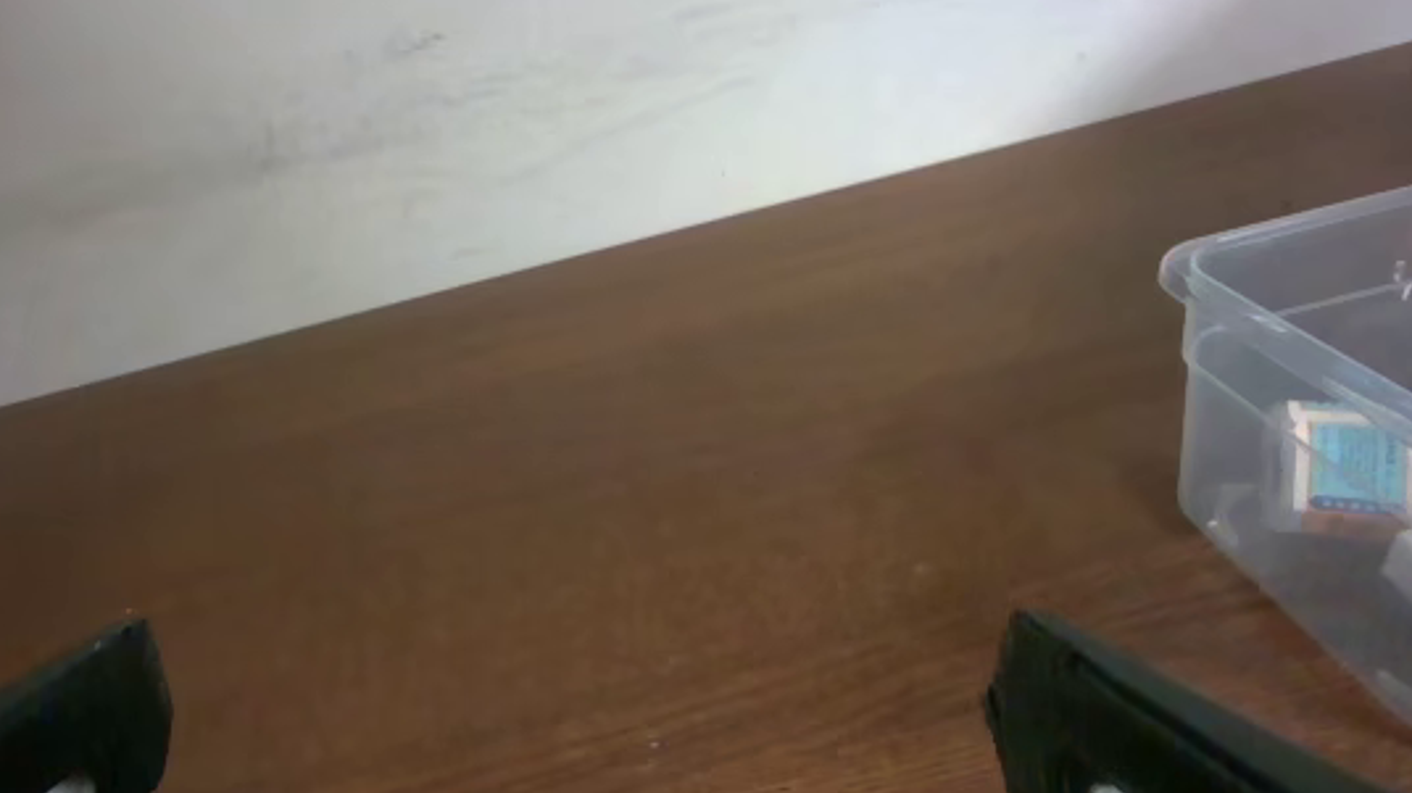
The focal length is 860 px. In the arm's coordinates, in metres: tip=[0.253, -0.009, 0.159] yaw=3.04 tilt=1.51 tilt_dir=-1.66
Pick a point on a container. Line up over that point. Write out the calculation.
Container: at (1302, 291)
Where the gripper would land: below the image
Gap right in the image ≈ 0.220 m
Gap up in the image ≈ 0.185 m
Image right, in the arm's axes = (cos(yaw), sin(yaw)) = (cos(3.04), sin(3.04)) = (-0.995, 0.101)
Image up, in the arm's axes = (-sin(yaw), cos(yaw)) = (-0.101, -0.995)
Move = gap right × image right + gap up × image up = 0.220 × (-0.995, 0.101) + 0.185 × (-0.101, -0.995) = (-0.238, -0.162) m
Goal = tip + move = (0.253, -0.009) + (-0.238, -0.162) = (0.015, -0.171) m
Distance to move = √((-0.238)² + (-0.162)²) = 0.288 m
Lined up already (within 0.02 m)? 0.288 ≥ 0.02, so no
